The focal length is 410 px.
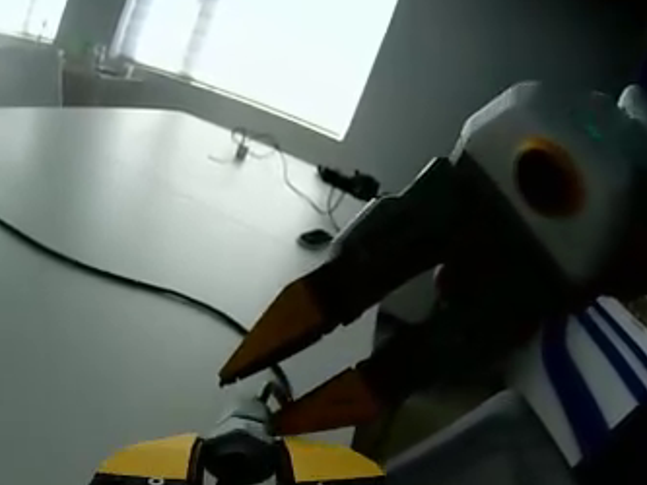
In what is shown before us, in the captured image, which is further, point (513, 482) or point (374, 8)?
point (374, 8)

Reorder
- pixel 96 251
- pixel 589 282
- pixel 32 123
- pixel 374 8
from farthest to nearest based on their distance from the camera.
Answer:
pixel 374 8, pixel 32 123, pixel 96 251, pixel 589 282

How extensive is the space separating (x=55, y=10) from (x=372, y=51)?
8.993 ft

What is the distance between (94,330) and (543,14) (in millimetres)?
2531

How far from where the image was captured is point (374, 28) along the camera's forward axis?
2.173 m

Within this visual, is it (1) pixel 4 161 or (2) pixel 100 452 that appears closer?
(2) pixel 100 452

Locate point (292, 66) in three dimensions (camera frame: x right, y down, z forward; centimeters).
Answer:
(-15.3, -106.8, 234.1)

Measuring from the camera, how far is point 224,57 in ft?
7.917

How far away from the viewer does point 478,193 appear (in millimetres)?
164

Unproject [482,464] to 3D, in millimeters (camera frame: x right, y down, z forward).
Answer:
(138, 174, 281)

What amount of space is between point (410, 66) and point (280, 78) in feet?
2.610

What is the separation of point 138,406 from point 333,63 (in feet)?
7.614

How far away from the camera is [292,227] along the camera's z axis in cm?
95.3

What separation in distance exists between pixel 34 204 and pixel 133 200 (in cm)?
20.4

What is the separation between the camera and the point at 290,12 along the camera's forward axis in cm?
225.1

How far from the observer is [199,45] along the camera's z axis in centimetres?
242.2

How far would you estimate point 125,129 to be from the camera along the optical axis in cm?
121.6

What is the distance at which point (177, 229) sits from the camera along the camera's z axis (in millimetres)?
678

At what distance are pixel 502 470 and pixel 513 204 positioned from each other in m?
0.232

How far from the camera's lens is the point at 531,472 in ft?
0.791

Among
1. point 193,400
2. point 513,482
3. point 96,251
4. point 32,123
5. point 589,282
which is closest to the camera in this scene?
point 589,282

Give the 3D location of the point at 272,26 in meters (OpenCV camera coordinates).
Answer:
(-0.258, -1.347, 2.296)
